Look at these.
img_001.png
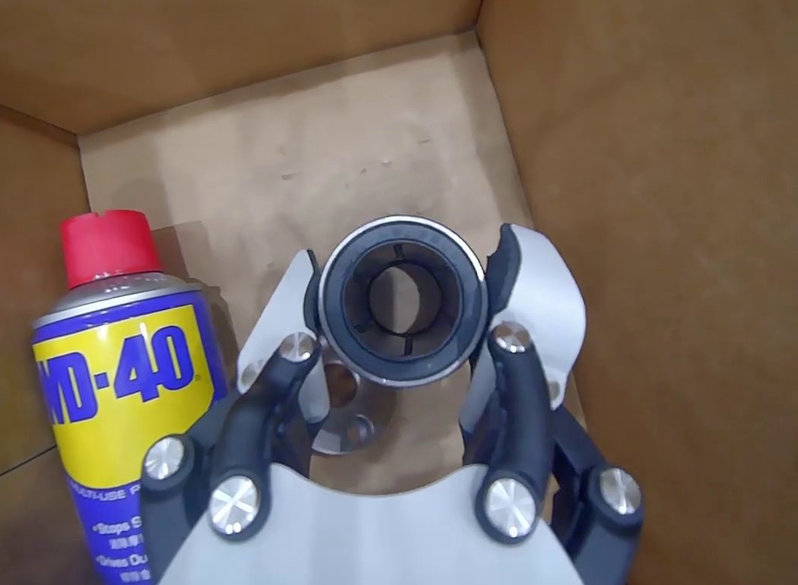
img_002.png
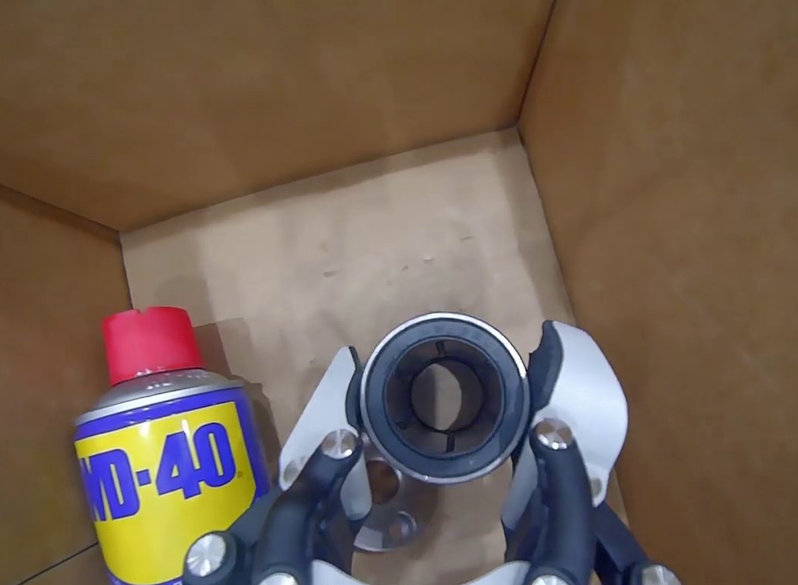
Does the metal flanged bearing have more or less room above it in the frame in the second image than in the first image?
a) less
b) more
b) more
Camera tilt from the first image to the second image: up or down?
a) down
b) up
b) up
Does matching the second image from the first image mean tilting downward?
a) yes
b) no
b) no
